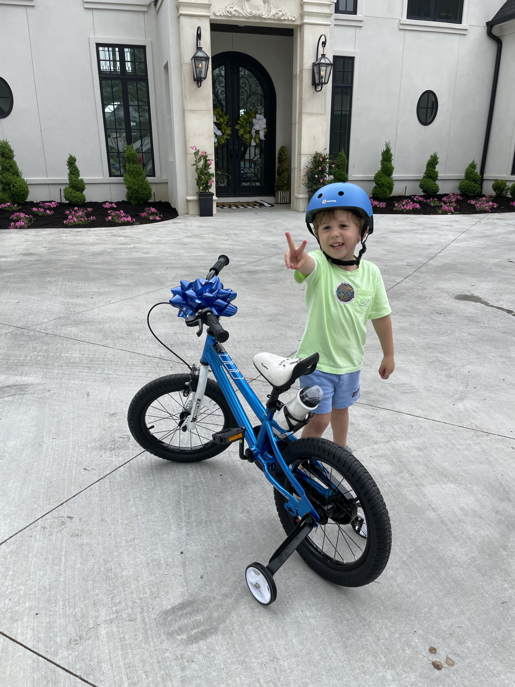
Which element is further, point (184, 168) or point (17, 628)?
point (184, 168)

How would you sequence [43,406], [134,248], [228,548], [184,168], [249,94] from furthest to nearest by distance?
[249,94]
[184,168]
[134,248]
[43,406]
[228,548]

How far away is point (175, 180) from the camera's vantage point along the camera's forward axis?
1184 cm

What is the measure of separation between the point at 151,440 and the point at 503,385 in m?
2.51

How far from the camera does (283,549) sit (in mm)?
1869

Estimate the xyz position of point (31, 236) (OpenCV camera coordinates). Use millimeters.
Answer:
(-4226, -1993, 9203)

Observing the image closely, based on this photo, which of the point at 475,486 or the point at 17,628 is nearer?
the point at 17,628

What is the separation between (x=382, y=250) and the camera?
26.2 ft

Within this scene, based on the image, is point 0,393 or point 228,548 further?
point 0,393

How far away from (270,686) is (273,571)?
36cm

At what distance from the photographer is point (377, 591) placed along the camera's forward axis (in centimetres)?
193

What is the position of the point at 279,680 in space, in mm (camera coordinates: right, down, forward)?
(70, 1085, 1585)

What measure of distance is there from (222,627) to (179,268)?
215 inches

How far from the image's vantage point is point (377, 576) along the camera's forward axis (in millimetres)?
1786

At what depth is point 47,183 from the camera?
12.5 metres

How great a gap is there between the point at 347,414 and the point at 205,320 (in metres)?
0.84

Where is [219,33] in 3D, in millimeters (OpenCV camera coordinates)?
(-1004, -8136, 12914)

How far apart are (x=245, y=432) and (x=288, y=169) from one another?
43.7 ft

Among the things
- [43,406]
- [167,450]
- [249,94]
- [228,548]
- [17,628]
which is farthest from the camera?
[249,94]

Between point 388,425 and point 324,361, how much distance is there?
3.69 feet

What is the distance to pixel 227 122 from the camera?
13648 millimetres

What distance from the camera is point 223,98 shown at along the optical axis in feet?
44.7

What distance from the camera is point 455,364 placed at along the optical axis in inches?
153
